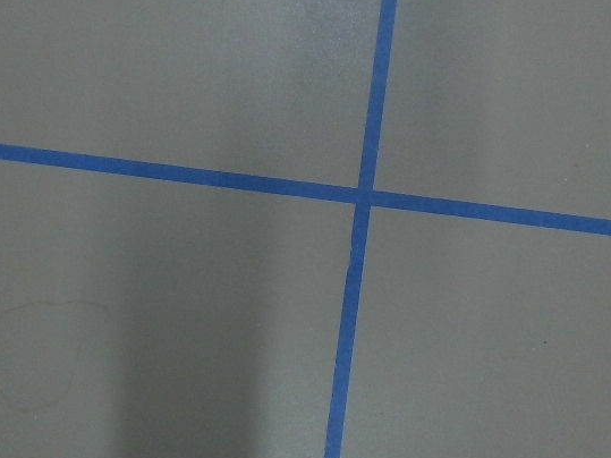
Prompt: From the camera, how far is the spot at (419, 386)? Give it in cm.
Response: Depth: 33.7 cm.

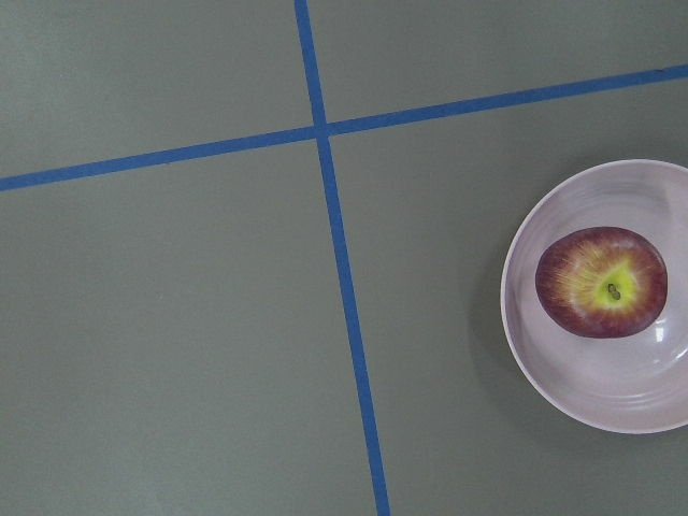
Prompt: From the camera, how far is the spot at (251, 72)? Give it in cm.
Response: Depth: 39.6 cm.

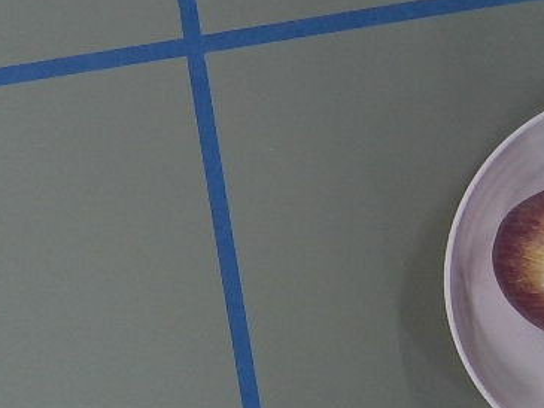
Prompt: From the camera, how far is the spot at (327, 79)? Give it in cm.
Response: Depth: 39.6 cm.

